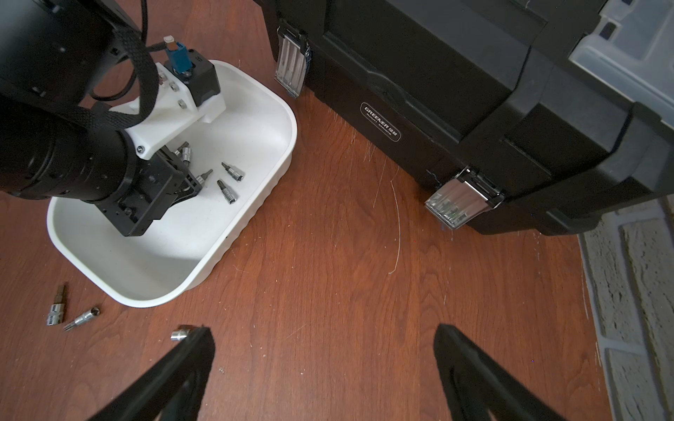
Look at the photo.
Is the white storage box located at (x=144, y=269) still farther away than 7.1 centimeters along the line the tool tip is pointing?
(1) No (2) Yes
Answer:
2
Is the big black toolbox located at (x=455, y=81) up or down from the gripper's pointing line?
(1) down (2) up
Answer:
2
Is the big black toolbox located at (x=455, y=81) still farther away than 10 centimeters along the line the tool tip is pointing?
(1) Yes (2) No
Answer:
1
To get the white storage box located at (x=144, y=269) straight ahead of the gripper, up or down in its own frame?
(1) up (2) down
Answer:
2
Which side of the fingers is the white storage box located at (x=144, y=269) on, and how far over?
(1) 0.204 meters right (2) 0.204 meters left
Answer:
2
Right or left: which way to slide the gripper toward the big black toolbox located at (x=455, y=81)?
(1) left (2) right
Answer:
2
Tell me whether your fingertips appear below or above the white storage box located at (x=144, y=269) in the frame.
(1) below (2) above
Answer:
1
